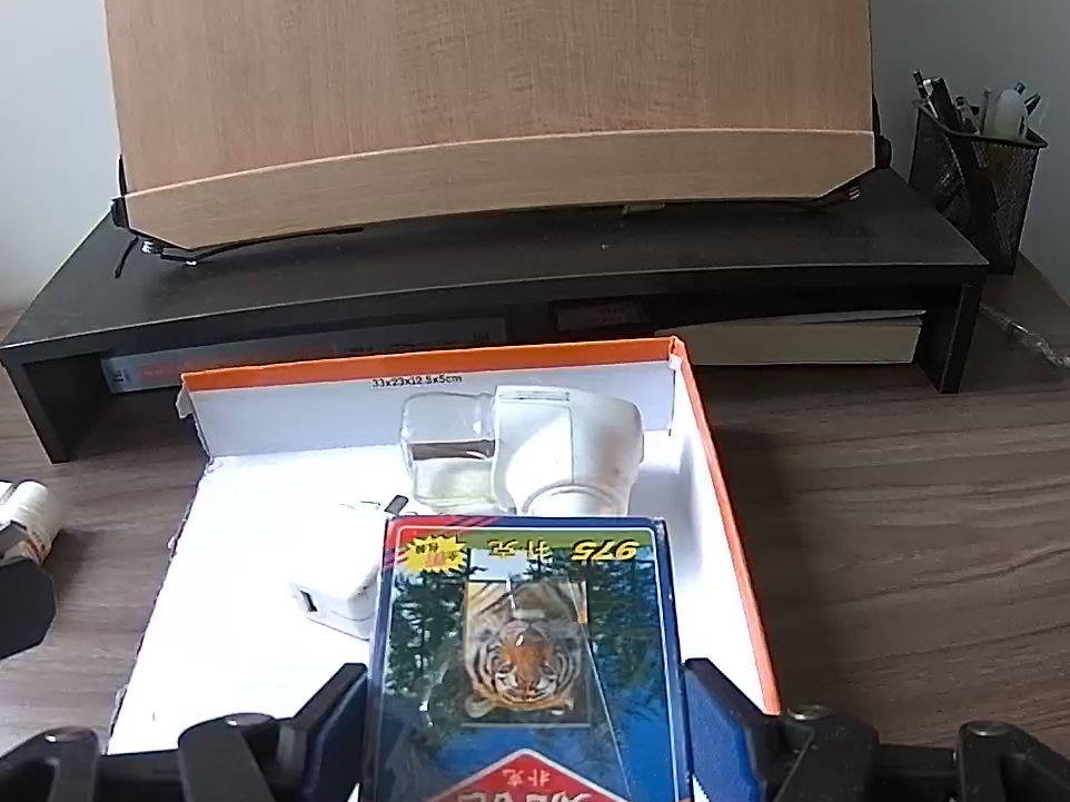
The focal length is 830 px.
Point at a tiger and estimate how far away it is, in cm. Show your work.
Pixel: (518, 672)
Edge pixels: (467, 670), (582, 663)
Size in pixels = √((582 − 467)² + (670 − 663)²) = 115 px
True size ≈ 1.9 cm
Depth = focal length × true size / size in pixels = 830 × 1.9 / 115 = 13.7 cm
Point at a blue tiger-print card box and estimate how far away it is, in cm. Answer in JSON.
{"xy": [525, 772], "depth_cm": 12.3}
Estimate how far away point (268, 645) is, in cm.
30.1
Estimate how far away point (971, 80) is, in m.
0.473
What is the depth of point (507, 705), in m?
0.130
